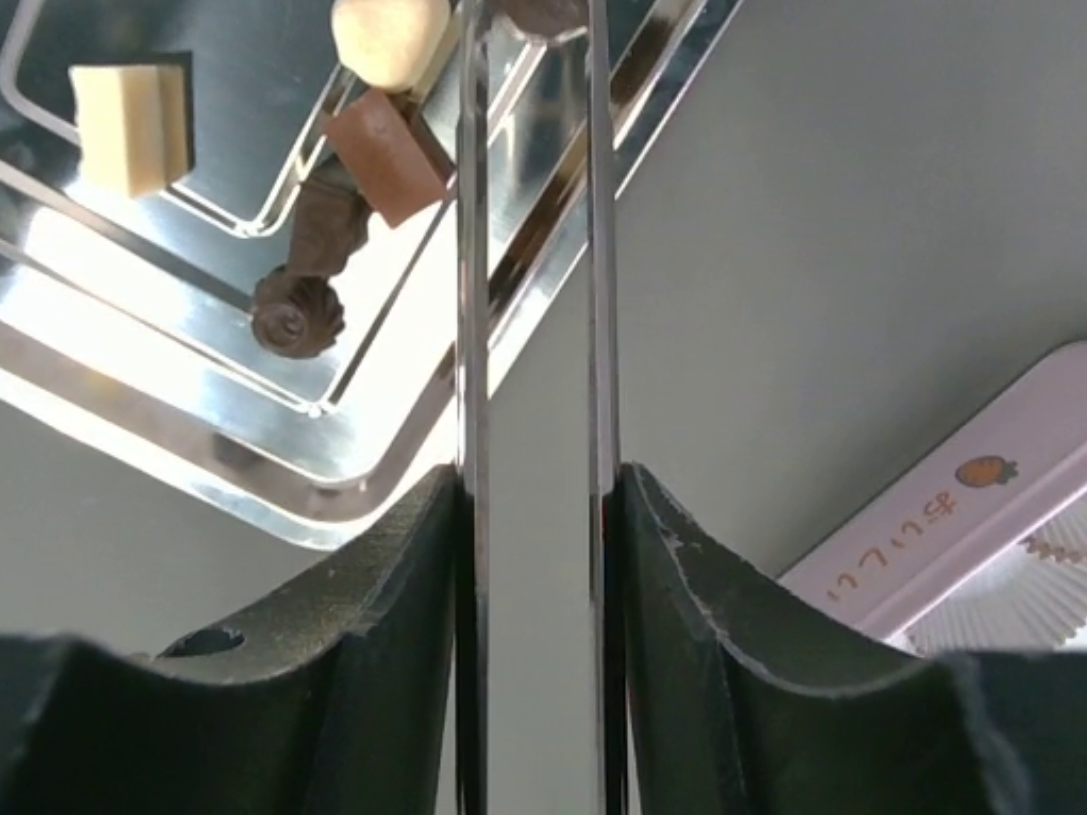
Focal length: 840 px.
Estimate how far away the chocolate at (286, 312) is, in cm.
24.9
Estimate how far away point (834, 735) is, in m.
0.04
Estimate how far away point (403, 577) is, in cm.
9.1
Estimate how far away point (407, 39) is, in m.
0.23
